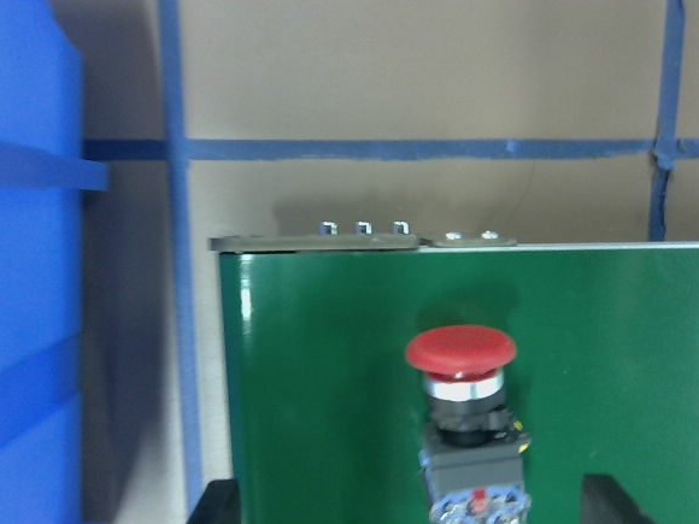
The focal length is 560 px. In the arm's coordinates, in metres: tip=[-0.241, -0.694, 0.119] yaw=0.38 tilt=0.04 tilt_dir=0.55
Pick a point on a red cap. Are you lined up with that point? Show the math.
Red cap: pixel (464, 348)
Spot straight below the gripper: (388, 416)
Error right in the image ≈ 0.028 m
Error up in the image ≈ 0.030 m
Image right, in the arm's axes = (cos(yaw), sin(yaw)) = (cos(0.38), sin(0.38)) = (0.929, 0.371)
Image up, in the arm's axes = (-sin(yaw), cos(yaw)) = (-0.371, 0.929)
Move = error right × image right + error up × image up = 0.028 × (0.929, 0.371) + 0.030 × (-0.371, 0.929) = (0.015, 0.038) m
New position = tip + move = (-0.241, -0.694) + (0.015, 0.038) = (-0.226, -0.656) m
Distance to move = √(0.015² + 0.038²) = 0.041 m
Lined up (within 0.02 m)? 0.041 ≥ 0.02, so no
